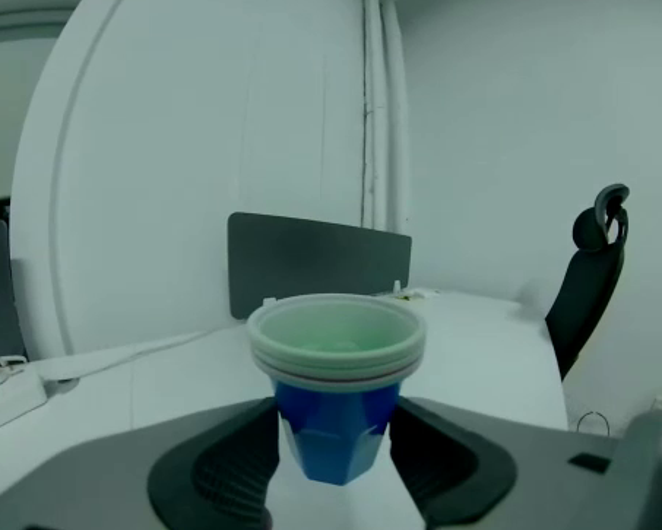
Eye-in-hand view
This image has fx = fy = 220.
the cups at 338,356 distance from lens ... 6.0 cm
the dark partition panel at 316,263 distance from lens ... 60.5 cm
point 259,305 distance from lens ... 49.3 cm
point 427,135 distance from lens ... 103.4 cm
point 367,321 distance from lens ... 9.9 cm
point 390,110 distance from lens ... 102.6 cm
